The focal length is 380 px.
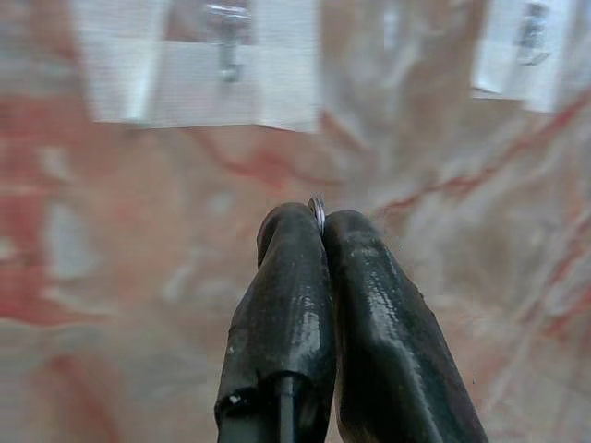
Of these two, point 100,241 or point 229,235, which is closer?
point 100,241

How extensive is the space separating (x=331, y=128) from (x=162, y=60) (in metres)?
0.090

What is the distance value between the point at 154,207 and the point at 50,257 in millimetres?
46

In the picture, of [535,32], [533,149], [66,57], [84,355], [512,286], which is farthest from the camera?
[512,286]

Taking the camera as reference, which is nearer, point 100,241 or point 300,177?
point 100,241

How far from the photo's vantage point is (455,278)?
0.311 meters

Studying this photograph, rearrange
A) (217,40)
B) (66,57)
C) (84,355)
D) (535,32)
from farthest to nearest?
(535,32)
(84,355)
(217,40)
(66,57)

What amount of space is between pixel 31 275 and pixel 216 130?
0.098 metres

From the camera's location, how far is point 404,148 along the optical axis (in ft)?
0.755

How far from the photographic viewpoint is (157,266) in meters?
0.178

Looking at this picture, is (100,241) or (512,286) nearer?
(100,241)

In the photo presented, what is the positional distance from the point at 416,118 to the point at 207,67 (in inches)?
5.13

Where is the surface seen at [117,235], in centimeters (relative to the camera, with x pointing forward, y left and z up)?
(16.4, 7.7, -0.9)

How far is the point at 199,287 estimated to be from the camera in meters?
0.194

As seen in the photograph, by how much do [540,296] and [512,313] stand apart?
0.048 metres

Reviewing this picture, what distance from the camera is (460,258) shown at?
0.305m

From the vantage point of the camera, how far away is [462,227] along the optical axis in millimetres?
290

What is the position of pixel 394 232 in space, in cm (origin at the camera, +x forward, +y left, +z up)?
(25.5, -6.9, -1.1)

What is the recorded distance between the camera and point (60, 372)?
0.175 m

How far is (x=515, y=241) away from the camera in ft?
1.103

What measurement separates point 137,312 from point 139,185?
0.212 feet

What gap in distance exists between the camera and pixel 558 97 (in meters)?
0.286

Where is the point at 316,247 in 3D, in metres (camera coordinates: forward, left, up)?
(0.074, -0.005, -0.006)
